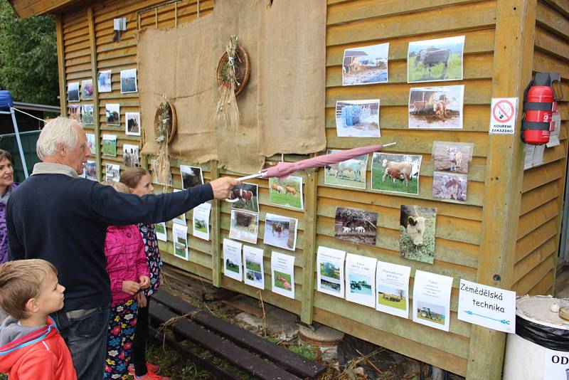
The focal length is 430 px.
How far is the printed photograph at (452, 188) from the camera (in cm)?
294.7
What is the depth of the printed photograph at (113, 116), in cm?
613.3
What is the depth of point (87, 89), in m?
6.684
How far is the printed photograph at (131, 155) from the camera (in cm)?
591.8
